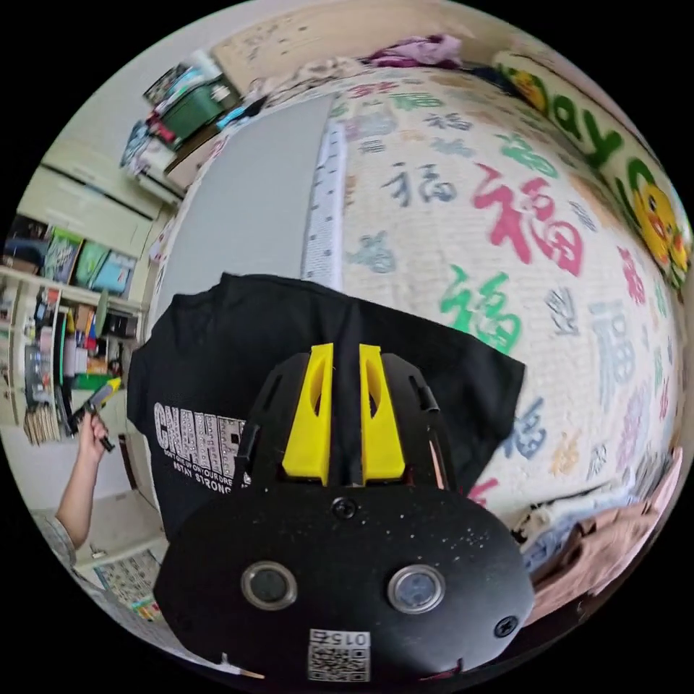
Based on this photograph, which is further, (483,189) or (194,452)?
(194,452)

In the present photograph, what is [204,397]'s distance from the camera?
0.296 meters

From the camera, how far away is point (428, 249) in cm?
23.5

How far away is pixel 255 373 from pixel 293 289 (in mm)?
127

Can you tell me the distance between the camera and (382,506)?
0.148 feet

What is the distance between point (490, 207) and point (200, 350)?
51.5cm

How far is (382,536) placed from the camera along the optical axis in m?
0.038

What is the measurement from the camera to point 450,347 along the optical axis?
0.708ft

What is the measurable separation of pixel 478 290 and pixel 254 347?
0.302 m

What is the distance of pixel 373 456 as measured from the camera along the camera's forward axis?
0.063 m

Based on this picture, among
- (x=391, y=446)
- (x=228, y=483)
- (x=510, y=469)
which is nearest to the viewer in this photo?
(x=391, y=446)

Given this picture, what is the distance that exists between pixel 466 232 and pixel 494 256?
0.163ft

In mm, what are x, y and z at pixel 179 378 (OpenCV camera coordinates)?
(-336, 49, 319)

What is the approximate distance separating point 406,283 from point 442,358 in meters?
0.101

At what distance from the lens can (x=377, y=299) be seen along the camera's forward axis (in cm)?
24.9

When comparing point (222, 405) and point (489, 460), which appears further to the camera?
point (222, 405)

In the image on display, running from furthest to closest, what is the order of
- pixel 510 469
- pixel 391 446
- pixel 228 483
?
pixel 228 483 → pixel 510 469 → pixel 391 446

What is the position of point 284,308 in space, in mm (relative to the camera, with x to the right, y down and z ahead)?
(-89, -61, 264)

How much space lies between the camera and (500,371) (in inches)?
7.83

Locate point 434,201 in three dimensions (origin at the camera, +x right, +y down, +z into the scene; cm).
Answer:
(12.3, -22.0, 23.5)

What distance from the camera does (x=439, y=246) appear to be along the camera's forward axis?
23.0cm

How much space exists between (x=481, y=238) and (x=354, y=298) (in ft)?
0.622

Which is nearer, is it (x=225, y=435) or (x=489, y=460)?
(x=489, y=460)
